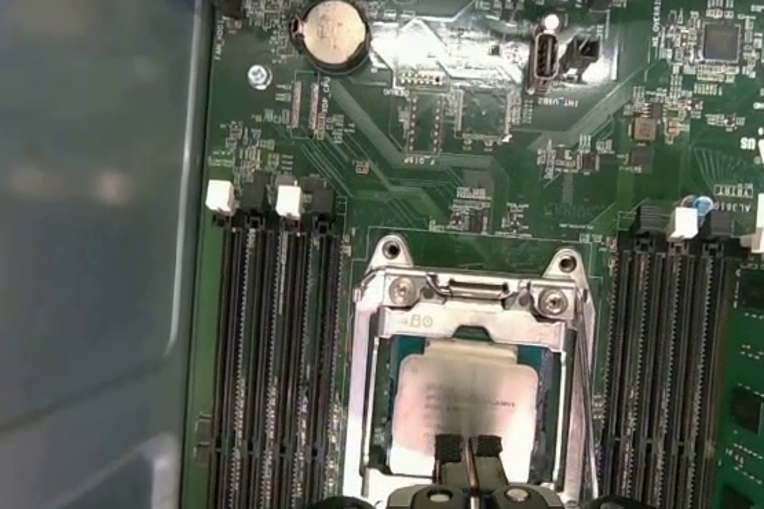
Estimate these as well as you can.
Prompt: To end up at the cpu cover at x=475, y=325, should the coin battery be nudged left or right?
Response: right

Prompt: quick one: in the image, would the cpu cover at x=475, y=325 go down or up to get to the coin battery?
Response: up

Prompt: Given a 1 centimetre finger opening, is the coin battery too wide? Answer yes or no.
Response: yes

